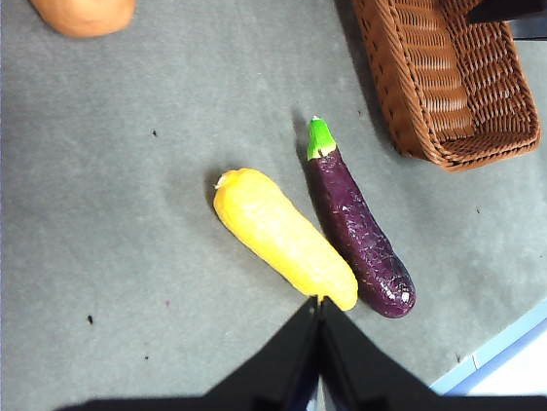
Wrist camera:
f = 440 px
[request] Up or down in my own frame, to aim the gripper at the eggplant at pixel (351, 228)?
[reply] down
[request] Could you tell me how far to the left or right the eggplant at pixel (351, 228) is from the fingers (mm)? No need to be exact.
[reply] 26 right
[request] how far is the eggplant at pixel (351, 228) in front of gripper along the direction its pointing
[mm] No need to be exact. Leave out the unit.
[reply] 202
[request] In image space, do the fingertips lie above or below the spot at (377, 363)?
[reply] above
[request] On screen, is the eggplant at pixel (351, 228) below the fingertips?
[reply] no
